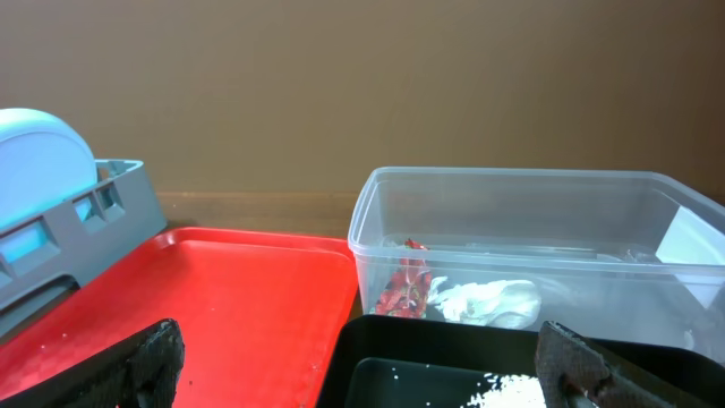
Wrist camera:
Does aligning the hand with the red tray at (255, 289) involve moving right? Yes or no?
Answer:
No.
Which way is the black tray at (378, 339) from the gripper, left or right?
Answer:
I'm going with right.
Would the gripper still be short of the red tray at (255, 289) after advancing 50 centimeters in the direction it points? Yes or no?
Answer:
No.
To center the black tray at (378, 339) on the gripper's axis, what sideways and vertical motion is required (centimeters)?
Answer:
Move 1.6 centimeters to the right and 16.2 centimeters down.
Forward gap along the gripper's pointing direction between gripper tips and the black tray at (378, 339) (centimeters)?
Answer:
Approximately 16.3 centimeters.
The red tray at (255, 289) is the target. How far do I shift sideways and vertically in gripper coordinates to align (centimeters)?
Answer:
To center the red tray at (255, 289) on the tool axis, the gripper moves 11.6 centimeters to the left and 18.4 centimeters down.
